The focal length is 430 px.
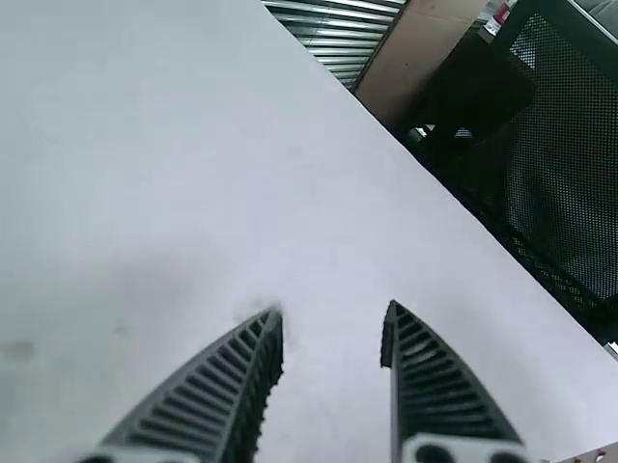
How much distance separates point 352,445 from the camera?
221 millimetres

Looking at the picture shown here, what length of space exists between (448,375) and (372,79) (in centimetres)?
96.7

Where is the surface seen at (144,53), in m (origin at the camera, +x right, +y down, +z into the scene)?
(-0.127, -0.138, 0.337)

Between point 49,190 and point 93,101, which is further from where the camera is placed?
point 93,101

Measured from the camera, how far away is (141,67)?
0.33m

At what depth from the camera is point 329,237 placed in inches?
12.26

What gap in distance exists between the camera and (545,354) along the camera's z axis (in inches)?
13.90

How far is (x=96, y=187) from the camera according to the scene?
24.0cm

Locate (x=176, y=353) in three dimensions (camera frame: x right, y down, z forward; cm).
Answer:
(-6.3, 5.7, 20.5)

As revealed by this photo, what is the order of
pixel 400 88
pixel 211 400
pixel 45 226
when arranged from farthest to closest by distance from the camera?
pixel 400 88 > pixel 45 226 > pixel 211 400

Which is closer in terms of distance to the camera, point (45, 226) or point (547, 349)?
point (45, 226)

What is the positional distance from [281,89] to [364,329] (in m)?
0.24

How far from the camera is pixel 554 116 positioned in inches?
23.24

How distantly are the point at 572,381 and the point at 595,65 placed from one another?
0.38m

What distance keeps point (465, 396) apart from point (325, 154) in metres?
0.30

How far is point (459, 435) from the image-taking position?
81mm

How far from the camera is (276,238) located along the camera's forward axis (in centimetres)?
28.5

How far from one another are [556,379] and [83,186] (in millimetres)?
360

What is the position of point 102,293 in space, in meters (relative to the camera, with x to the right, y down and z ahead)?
(-0.097, 0.029, 0.205)

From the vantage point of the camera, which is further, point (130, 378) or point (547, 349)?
point (547, 349)

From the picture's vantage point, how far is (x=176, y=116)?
1.016ft

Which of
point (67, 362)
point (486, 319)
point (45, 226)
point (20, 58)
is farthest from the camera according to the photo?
point (486, 319)

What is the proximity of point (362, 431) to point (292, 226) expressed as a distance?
13.6cm
